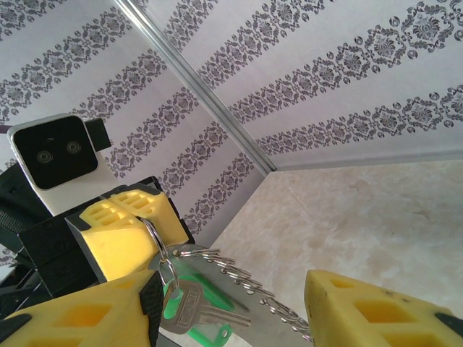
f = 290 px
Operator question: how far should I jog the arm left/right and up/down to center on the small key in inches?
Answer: left by 0.7, down by 1.6
